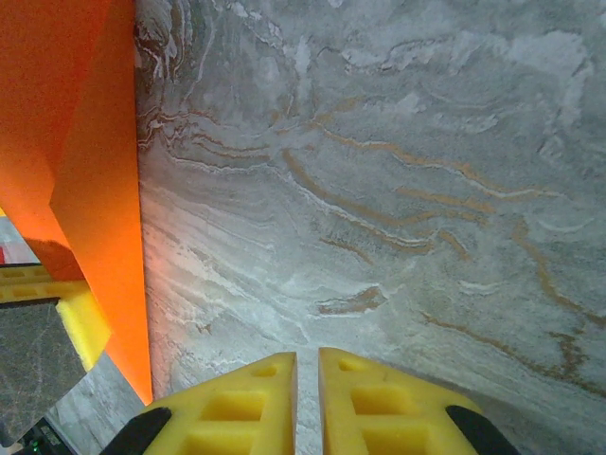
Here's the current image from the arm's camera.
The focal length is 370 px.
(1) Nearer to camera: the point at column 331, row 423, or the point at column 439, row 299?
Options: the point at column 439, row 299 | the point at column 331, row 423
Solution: the point at column 331, row 423
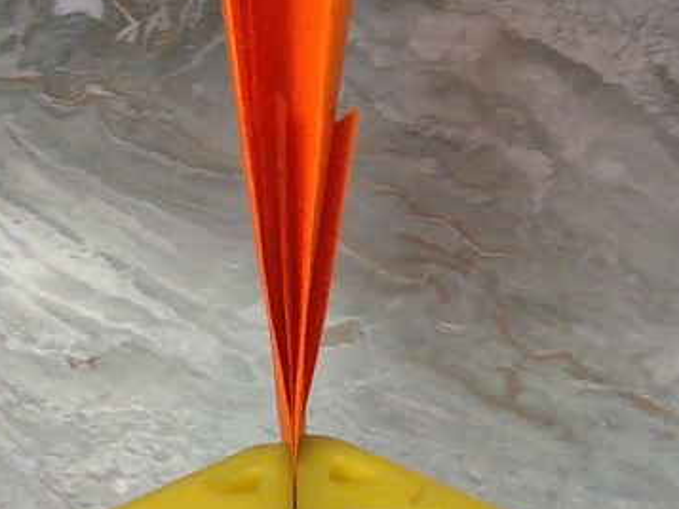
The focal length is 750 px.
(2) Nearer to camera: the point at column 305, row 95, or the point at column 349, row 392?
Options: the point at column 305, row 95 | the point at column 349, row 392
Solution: the point at column 305, row 95
